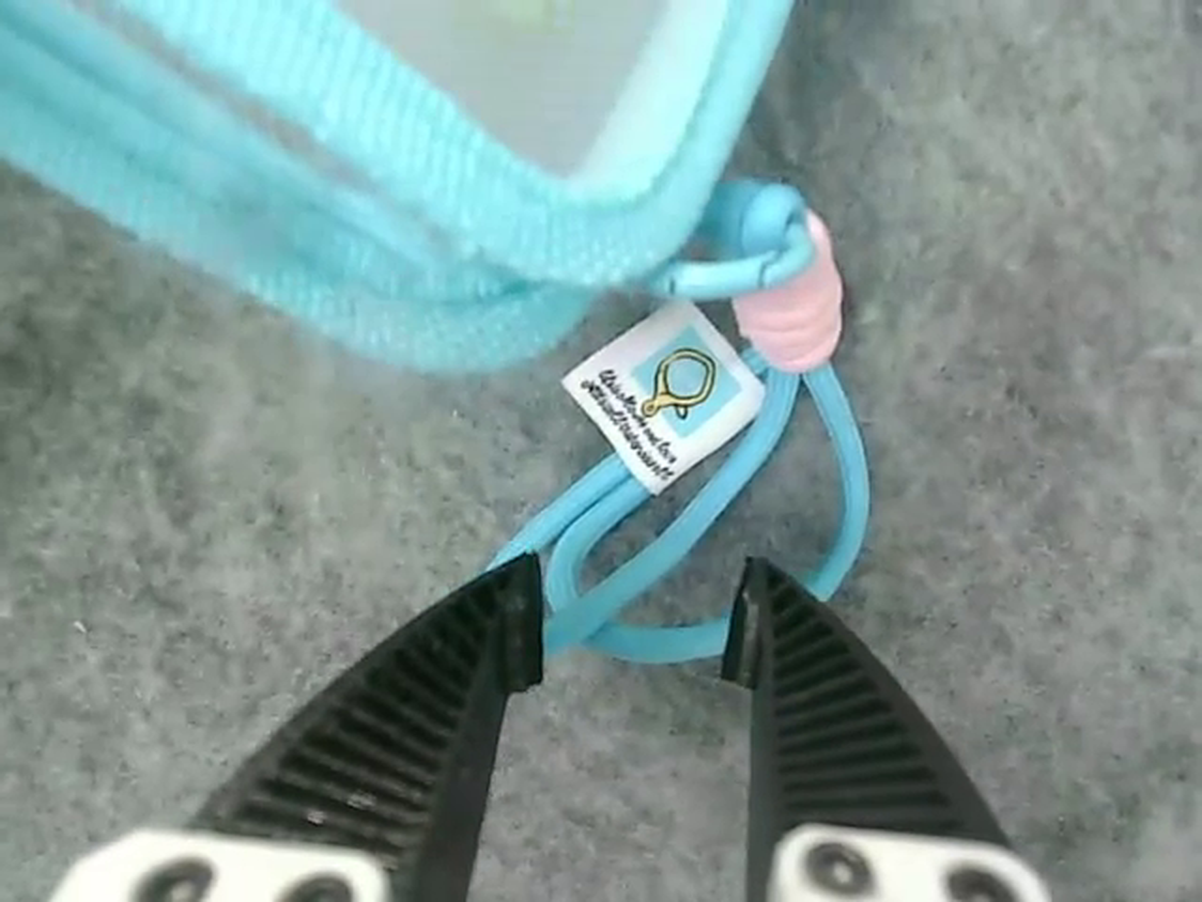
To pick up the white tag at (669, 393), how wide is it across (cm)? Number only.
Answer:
3.0
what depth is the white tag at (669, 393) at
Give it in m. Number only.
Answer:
0.161
